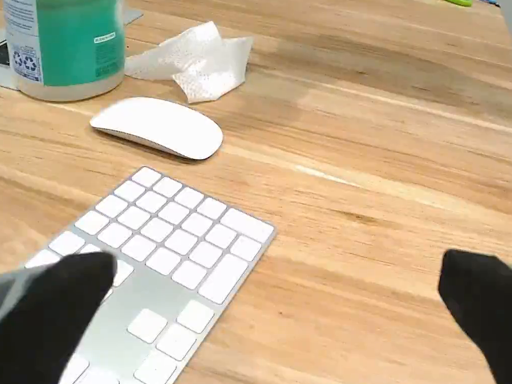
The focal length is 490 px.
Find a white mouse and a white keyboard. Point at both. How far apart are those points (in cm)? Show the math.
White mouse: pixel (167, 126), depth: about 40.1 cm
White keyboard: pixel (185, 248), depth: about 30.6 cm
Difference in the image plane: about 8.4 cm
Depth difference = 40.1 - 30.6 = 9.5 cm
Straight-line distance = sqrt(difference in the image plane^2 + depth difference^2) = sqrt(8.4^2 + 9.5^2) = 12.7 cm
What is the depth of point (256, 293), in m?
0.293
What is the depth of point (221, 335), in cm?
26.5
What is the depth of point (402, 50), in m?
0.668
